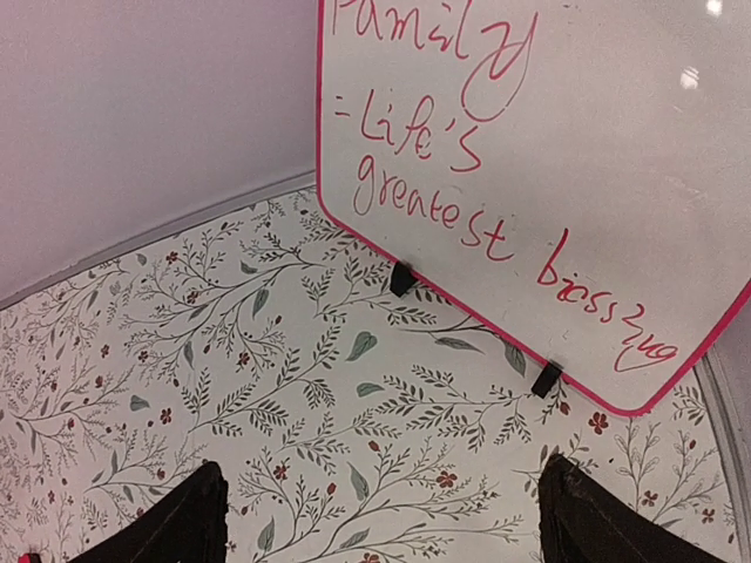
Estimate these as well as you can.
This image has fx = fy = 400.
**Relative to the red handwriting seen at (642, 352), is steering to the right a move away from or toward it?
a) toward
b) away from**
a) toward

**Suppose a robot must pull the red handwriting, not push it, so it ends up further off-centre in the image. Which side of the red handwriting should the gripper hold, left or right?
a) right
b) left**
a) right

